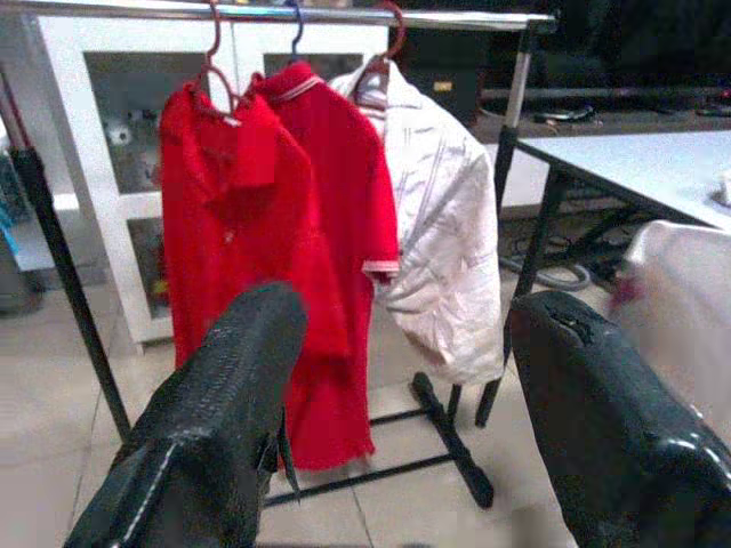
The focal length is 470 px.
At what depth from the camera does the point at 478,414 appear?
1082 millimetres

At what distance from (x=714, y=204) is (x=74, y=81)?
1107 millimetres

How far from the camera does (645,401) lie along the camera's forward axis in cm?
6.3

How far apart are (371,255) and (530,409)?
17.35 inches

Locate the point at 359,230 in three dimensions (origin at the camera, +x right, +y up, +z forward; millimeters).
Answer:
(-8, 48, 538)

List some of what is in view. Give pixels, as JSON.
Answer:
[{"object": "clothes rack", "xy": [343, 15]}]

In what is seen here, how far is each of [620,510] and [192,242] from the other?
0.64 meters

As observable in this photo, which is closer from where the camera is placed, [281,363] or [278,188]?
[281,363]

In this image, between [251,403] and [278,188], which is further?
[278,188]

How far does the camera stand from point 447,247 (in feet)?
2.23

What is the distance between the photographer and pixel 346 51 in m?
1.07

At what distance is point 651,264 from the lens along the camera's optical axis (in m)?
0.36

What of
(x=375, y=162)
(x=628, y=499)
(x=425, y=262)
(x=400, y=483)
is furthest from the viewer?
(x=400, y=483)

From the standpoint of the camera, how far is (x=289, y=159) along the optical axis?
0.52m

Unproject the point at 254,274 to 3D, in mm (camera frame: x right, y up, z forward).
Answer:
(-148, -3, 612)

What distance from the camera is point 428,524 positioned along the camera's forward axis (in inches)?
35.23

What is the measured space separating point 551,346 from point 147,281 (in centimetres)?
129.0

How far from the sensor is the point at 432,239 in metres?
0.69
